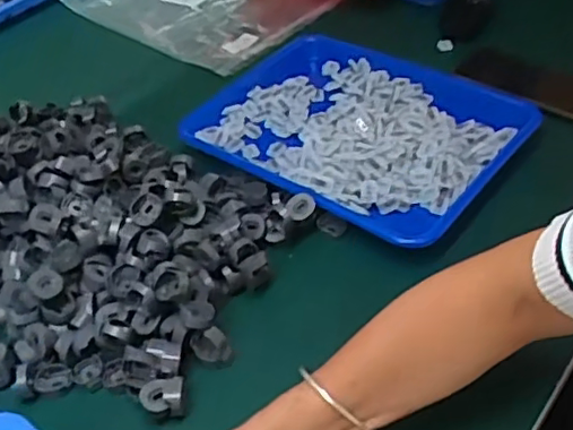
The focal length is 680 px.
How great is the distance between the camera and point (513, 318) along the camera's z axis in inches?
16.73

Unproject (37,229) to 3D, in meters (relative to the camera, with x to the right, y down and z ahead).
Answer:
(-0.223, 0.013, 0.620)

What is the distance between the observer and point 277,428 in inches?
16.09

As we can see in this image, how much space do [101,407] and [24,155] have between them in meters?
0.272

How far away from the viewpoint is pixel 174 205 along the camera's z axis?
609mm

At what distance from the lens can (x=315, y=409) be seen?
1.366ft

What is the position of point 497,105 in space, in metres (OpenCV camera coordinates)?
(0.226, -0.117, 0.723)

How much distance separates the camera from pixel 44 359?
56.0 centimetres

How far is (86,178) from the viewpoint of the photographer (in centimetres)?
64.8

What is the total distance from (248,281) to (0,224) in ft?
0.770

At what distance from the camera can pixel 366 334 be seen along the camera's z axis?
430 millimetres

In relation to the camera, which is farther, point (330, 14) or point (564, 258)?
point (330, 14)

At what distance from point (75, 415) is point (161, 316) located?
0.327 feet

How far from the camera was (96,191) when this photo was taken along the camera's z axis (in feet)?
2.151

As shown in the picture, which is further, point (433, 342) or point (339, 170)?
point (339, 170)

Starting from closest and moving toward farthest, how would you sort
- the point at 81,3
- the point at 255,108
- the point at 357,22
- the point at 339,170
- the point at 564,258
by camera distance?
the point at 564,258
the point at 339,170
the point at 255,108
the point at 357,22
the point at 81,3

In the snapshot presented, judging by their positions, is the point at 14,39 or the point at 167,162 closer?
the point at 167,162

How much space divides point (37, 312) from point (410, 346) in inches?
12.48

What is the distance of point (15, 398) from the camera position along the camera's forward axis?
0.539m

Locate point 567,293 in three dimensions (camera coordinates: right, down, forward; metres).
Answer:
(0.158, 0.044, 0.379)

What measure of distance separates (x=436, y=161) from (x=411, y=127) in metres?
0.042

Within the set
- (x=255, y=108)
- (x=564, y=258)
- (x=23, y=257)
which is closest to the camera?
(x=564, y=258)

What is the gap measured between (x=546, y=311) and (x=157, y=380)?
28.9cm
